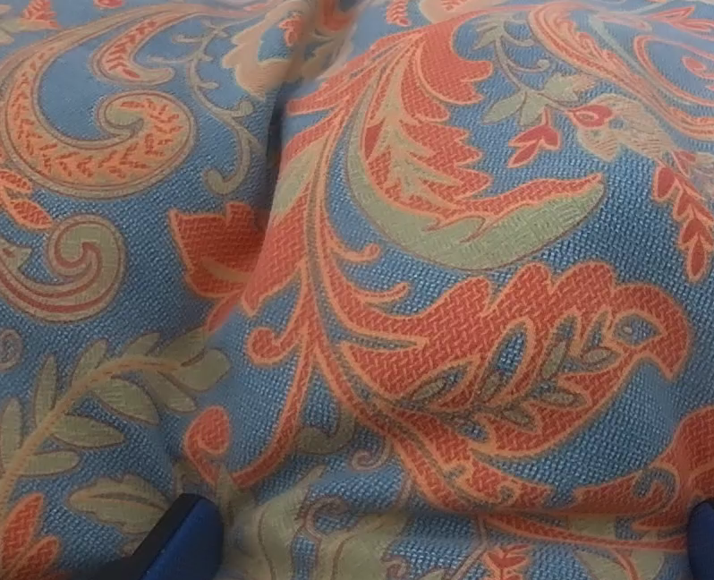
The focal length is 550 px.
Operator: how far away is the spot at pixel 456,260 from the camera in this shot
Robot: ~92 mm
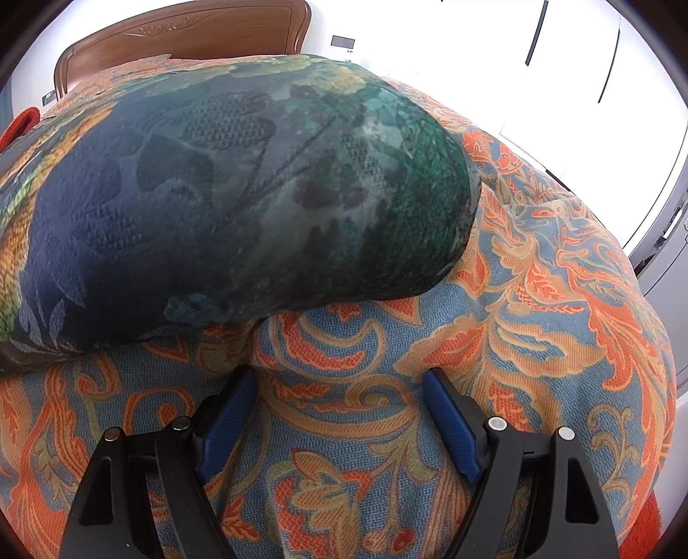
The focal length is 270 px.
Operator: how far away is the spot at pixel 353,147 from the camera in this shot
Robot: ~142 mm
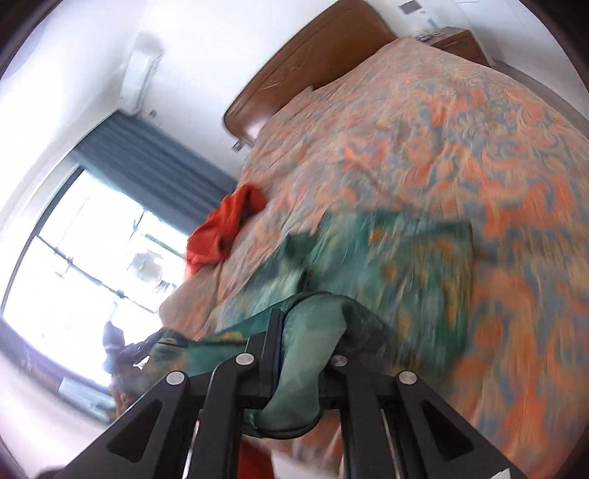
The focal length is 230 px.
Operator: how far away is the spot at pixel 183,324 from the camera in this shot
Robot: ~819 mm
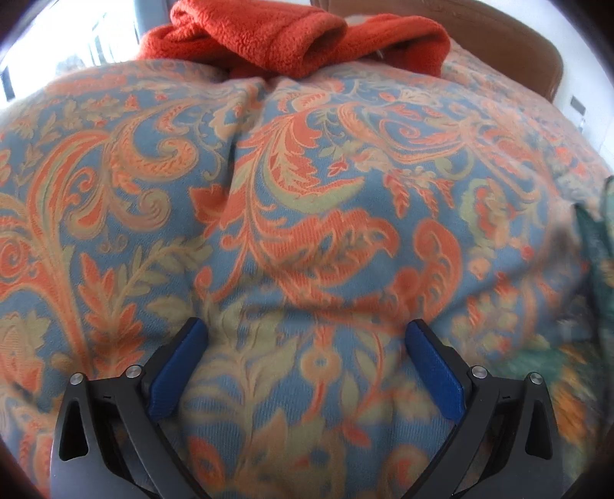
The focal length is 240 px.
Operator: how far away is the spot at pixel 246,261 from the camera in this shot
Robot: ~100 mm
